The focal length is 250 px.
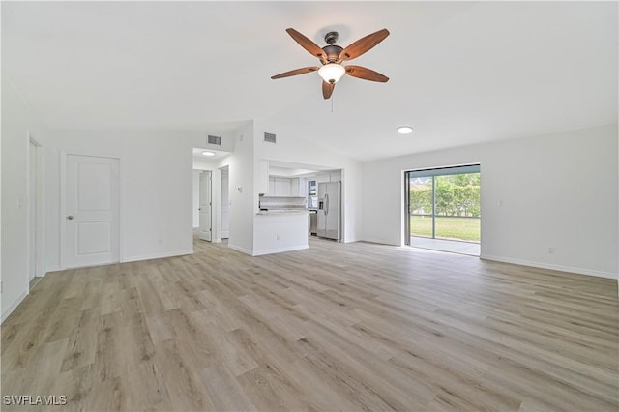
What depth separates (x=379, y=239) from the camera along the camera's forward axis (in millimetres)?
7148

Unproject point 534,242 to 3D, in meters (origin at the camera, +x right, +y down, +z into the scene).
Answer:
(4.10, 0.66, 4.50)

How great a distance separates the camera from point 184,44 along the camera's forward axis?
252 cm

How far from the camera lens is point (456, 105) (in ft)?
12.5

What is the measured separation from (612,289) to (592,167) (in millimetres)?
1925

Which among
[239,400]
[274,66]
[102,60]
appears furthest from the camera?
[274,66]

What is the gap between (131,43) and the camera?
2.38m

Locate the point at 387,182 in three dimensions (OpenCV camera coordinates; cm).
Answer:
(218, -66, 692)

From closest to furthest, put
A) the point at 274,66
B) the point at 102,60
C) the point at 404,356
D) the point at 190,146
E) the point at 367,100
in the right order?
the point at 404,356 → the point at 102,60 → the point at 274,66 → the point at 367,100 → the point at 190,146

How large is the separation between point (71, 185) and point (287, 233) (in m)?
4.12

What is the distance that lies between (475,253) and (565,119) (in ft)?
9.97

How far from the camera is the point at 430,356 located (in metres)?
1.88

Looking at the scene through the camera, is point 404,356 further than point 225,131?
No

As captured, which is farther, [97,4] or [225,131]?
[225,131]

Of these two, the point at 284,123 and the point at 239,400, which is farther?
the point at 284,123

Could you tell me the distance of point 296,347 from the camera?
1985 mm

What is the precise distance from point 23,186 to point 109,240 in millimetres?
2036

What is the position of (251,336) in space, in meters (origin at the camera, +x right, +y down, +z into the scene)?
(-0.50, 1.13, 2.15)

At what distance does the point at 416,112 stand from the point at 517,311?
3.16 m

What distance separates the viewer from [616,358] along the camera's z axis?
6.06ft

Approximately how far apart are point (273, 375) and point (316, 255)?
12.4 ft

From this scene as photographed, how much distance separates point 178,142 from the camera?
17.3ft

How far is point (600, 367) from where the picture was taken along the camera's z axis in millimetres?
1751
